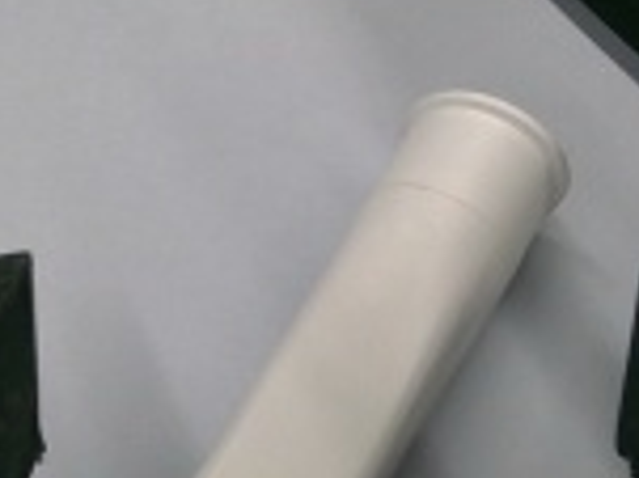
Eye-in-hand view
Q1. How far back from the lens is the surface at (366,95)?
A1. The surface at (366,95) lies at roughly 0.174 metres from the camera.

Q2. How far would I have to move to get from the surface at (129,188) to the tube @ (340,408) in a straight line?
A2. Between the surface at (129,188) and the tube @ (340,408), the distance is 0.067 metres.

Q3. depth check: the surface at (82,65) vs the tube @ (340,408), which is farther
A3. Of the surface at (82,65) and the tube @ (340,408), the one sitting further away is the surface at (82,65).

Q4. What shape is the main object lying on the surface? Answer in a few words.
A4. A long cylinder

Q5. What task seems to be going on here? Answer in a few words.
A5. Reaching to grasp an object

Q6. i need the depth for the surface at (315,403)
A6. From the lens, the surface at (315,403) is about 0.114 metres away.

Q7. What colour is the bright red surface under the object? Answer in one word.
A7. Grey

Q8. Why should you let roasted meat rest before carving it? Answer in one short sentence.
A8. Resting helps the meat keep its juices when it is cut.

